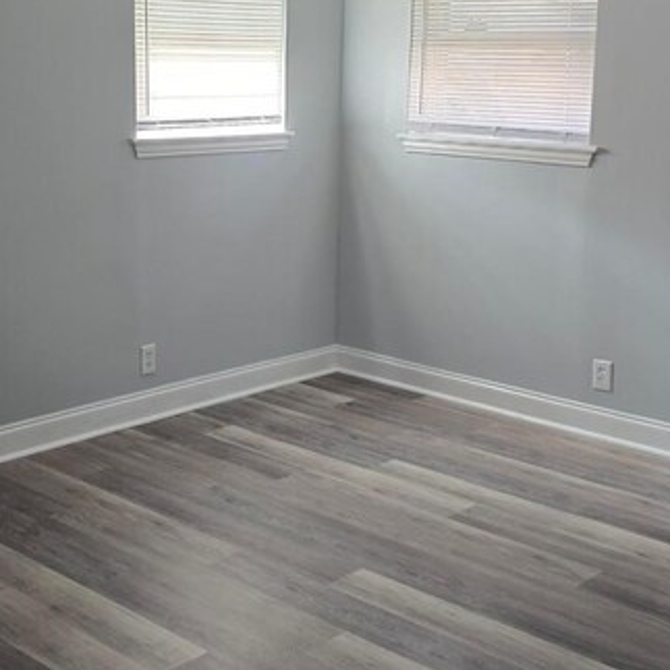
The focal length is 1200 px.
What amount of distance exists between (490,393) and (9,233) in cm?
231

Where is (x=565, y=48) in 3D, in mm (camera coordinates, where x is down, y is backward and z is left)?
(-1186, -5028, -947)

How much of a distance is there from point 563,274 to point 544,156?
0.51m

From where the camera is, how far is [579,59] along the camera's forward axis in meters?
5.00

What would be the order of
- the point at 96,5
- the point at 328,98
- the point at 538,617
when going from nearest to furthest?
the point at 538,617, the point at 96,5, the point at 328,98

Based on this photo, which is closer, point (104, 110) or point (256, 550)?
point (256, 550)

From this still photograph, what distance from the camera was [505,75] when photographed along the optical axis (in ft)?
17.2

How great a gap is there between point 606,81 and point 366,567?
2.28 m

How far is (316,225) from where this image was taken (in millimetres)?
5821

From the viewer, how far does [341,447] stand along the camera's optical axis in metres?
4.96

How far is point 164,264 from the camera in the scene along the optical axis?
512cm

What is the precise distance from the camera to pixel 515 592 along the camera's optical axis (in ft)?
12.2

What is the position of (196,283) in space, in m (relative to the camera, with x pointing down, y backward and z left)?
(-0.23, -5.28, 0.62)

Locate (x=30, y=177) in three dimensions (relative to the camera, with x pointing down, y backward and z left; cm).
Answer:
(-60, -450, 117)

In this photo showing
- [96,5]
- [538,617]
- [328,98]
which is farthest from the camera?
[328,98]

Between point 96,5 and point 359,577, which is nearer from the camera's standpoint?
point 359,577

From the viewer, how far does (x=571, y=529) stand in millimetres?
4220

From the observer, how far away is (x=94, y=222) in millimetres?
4781

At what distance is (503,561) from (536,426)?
1490mm

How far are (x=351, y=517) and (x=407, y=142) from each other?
2.08m

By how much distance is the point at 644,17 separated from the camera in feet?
15.6

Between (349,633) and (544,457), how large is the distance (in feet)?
5.83

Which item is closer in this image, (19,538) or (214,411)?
(19,538)
